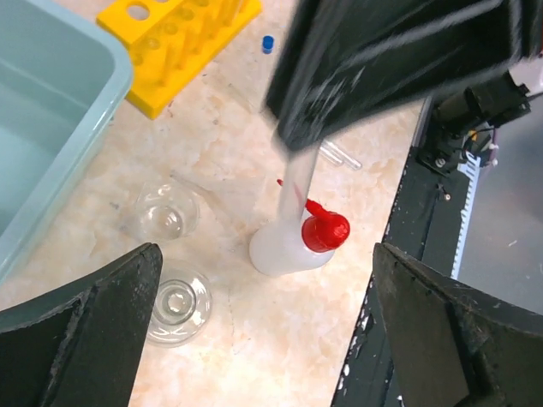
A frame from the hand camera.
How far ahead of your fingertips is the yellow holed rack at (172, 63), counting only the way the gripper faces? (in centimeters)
Roughly 28.7 centimeters ahead of the tips.
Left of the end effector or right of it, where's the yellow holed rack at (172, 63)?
I'm going with left.
